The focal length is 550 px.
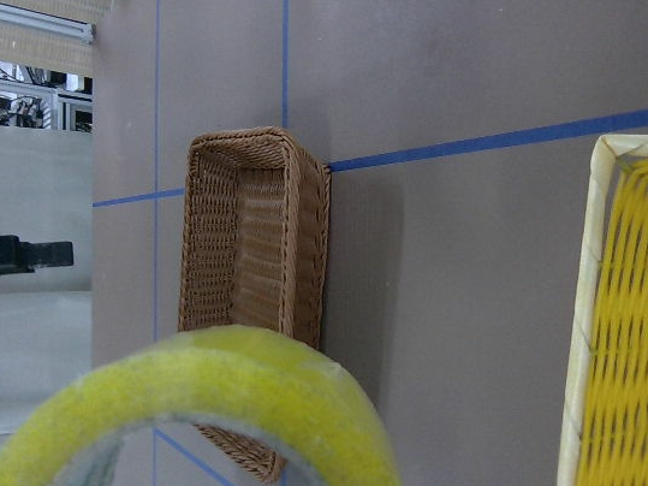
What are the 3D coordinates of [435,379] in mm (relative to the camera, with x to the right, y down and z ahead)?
(91, 112, 453)

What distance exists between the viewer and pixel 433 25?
459 millimetres

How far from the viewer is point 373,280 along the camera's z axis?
1.685 feet

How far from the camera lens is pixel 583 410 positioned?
0.29 metres

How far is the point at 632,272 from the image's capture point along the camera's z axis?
286mm

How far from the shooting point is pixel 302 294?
53.8 centimetres

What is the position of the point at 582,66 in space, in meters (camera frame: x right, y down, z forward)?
(0.168, -0.114, 0.357)

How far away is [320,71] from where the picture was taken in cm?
58.1

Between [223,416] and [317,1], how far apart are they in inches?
21.80

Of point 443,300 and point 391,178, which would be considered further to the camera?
point 391,178

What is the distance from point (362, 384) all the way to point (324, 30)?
14.22 inches

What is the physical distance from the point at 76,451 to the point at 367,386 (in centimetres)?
41.9

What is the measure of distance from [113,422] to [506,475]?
0.36 metres

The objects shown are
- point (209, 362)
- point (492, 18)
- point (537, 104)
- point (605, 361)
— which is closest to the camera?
point (209, 362)

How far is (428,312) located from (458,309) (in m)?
0.03

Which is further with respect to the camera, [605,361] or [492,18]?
[492,18]

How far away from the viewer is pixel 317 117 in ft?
1.91

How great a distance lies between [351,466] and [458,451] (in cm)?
35.5

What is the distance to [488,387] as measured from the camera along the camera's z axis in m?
0.41

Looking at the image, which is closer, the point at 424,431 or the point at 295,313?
the point at 424,431

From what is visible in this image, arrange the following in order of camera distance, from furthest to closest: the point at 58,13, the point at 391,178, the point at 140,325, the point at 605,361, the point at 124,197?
the point at 58,13
the point at 124,197
the point at 140,325
the point at 391,178
the point at 605,361

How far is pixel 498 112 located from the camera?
408 millimetres

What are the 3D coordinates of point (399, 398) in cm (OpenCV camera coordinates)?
(6.6, 13.7, 48.7)
